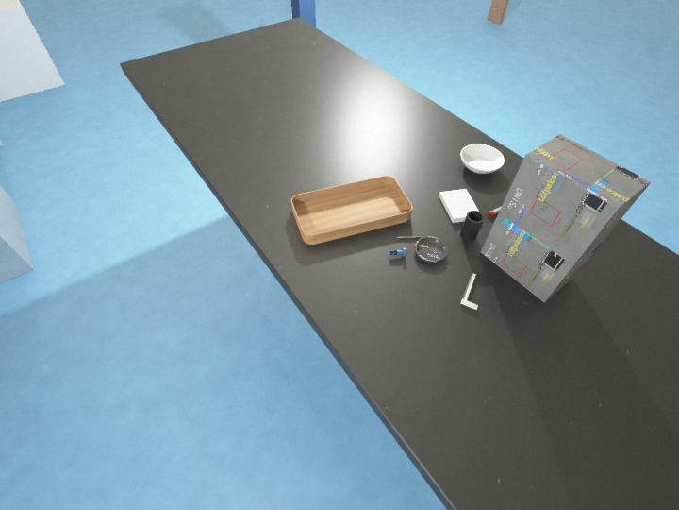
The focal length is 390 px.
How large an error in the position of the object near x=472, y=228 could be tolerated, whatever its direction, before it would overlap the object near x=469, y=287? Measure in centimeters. 7.6
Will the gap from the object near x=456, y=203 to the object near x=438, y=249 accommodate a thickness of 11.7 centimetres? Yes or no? no
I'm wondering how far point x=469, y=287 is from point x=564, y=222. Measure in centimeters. 16.9
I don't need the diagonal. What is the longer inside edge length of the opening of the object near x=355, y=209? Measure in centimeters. 20.7
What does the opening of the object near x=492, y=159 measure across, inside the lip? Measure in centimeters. 8.5
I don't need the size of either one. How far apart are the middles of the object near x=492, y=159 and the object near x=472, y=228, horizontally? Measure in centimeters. 20.6
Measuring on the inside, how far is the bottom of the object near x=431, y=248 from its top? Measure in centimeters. 0.8
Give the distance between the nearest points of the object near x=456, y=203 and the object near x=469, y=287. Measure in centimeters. 12.0
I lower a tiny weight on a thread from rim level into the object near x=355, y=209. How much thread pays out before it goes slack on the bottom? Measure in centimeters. 2.2
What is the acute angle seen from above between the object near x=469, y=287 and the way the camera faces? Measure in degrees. 27
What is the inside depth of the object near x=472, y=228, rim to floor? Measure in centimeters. 4.0
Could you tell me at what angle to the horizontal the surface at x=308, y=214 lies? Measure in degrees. 0
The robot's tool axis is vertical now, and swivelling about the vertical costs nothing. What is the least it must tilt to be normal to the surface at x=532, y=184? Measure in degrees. 90
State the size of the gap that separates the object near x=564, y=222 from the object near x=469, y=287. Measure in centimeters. 4.8
